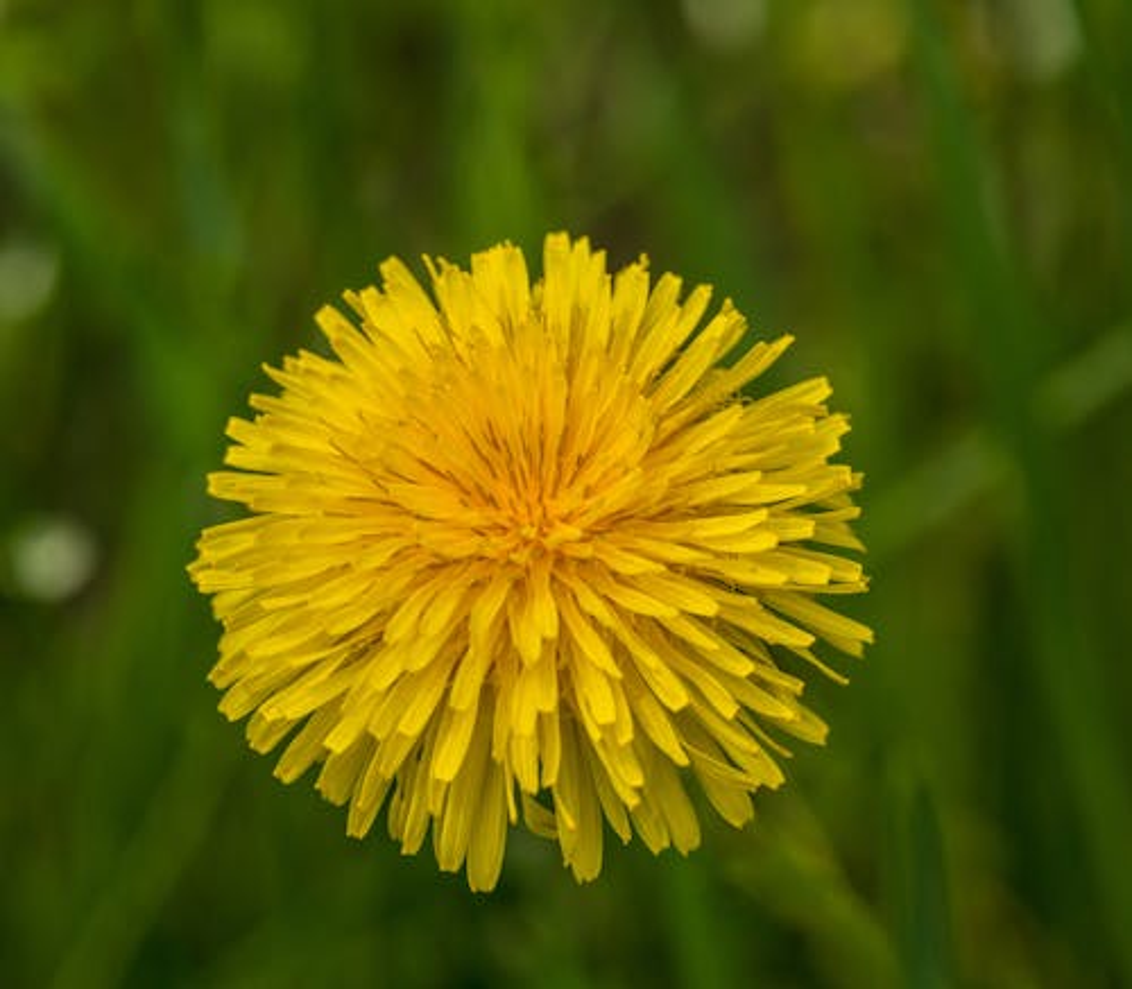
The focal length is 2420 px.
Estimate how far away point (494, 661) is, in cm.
14.6
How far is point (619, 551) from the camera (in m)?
0.145
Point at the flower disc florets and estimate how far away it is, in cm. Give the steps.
Position in the image: (530, 555)
Edge pixels: (218, 616), (850, 501)
Size in pixels = sqrt((850 - 218)**2 + (616 - 501)**2) = 642 px
True size ~ 3.9 cm
Distance = focal length * true size / size in pixels = 2420 * 3.9 / 642 = 14.7 cm
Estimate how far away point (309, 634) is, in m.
0.143
